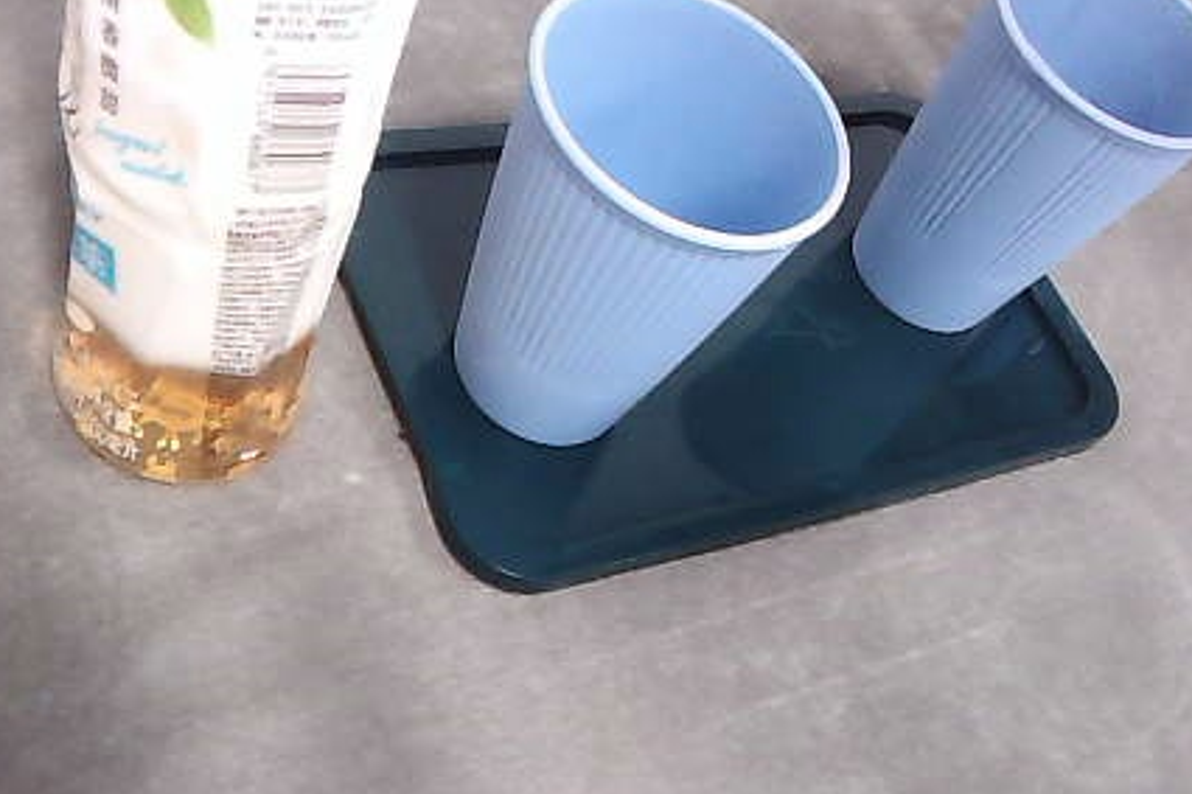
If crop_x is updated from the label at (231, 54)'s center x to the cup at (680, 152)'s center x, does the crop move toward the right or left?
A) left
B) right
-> B
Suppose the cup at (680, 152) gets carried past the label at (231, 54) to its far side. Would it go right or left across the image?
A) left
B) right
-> A
